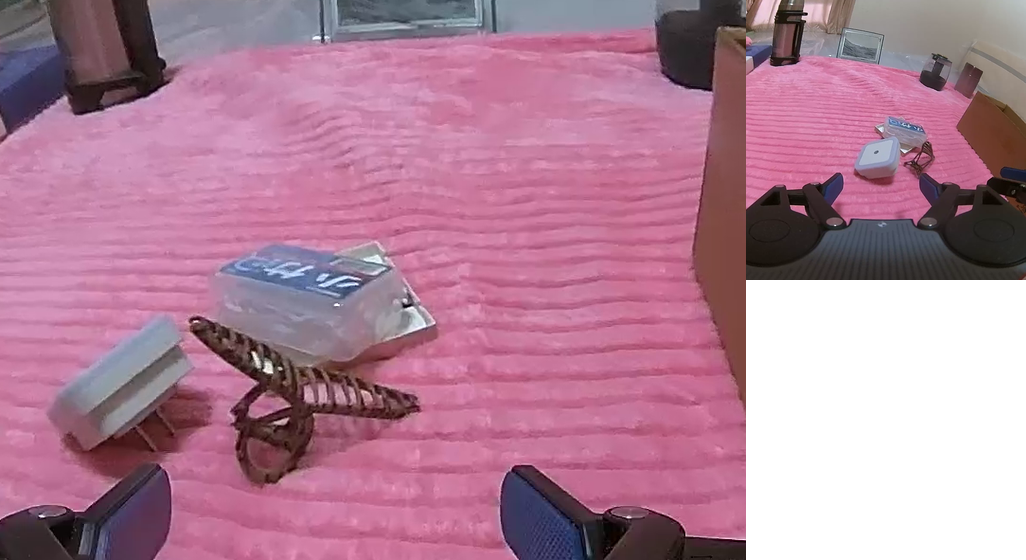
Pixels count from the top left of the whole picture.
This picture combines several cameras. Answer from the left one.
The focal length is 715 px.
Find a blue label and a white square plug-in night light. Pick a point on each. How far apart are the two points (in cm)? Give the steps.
Blue label: pixel (306, 293), depth ≈ 32.1 cm
White square plug-in night light: pixel (123, 380), depth ≈ 28.7 cm
Difference in the image plane ≈ 8.4 cm
Depth difference = 32.1 − 28.7 = 3.4 cm
Straight-line distance = √(difference in the image plane² + depth difference²) = √(8.4² + 3.4²) = 9.1 cm
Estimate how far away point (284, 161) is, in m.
0.53
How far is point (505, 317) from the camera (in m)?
0.34
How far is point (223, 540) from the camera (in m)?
0.26
